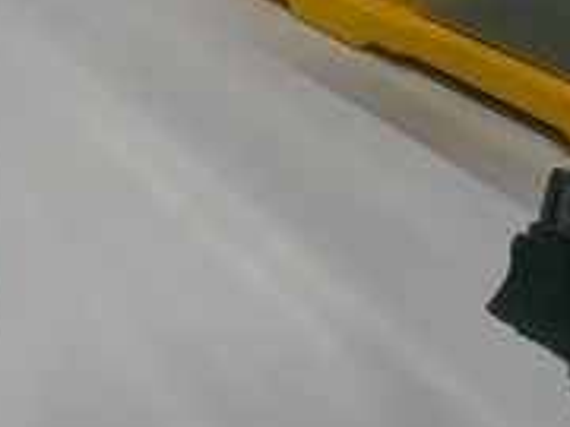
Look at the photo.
| more distant of the surface at column 280, row 349 / the surface at column 362, row 26 | the surface at column 362, row 26 |
| camera distance difference the surface at column 232, row 23 vs the surface at column 486, row 181 | 10 cm |
| the surface at column 166, row 162 ↔ the surface at column 486, row 181 distance | 12 cm |
| measured depth of the surface at column 166, row 93 | 31 cm |
| the surface at column 166, row 162 z-depth | 27 cm |
| the surface at column 172, row 159 z-depth | 27 cm |
